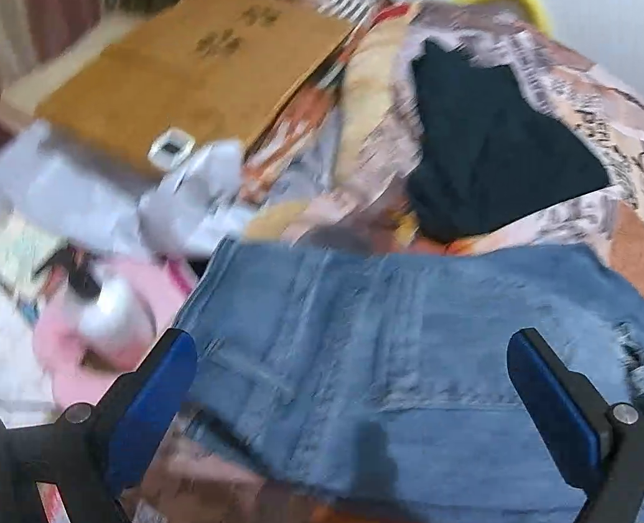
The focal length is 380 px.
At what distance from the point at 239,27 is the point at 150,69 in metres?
0.192

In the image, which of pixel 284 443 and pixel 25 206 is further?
pixel 25 206

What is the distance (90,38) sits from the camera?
0.746 meters

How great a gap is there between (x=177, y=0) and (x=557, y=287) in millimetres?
1593

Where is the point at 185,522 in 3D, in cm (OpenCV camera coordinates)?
(-8.0, 15.0, 17.1)

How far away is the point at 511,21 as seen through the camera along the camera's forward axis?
2.014 ft

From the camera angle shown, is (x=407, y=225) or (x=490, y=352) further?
(x=407, y=225)

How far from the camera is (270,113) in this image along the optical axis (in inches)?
18.35

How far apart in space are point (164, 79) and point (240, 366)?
1.443ft

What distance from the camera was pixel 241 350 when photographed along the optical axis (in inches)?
8.49

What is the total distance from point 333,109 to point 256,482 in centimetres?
50.7

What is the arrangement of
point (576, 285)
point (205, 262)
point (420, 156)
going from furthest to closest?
point (420, 156), point (205, 262), point (576, 285)

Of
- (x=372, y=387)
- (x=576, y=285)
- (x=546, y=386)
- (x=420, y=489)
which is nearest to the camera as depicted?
(x=546, y=386)

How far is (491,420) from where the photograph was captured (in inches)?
7.39

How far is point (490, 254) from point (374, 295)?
0.344ft

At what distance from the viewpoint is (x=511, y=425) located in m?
0.183

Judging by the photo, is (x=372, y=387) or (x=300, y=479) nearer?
(x=300, y=479)

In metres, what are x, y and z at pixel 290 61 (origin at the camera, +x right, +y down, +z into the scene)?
(-0.053, -0.307, 0.534)

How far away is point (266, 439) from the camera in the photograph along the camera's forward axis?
0.179 metres

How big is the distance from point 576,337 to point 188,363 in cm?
25.7

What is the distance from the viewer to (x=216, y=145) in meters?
0.383

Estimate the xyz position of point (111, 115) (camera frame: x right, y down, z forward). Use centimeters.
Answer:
(-27.8, -18.1, 41.6)

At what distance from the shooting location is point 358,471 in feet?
0.564
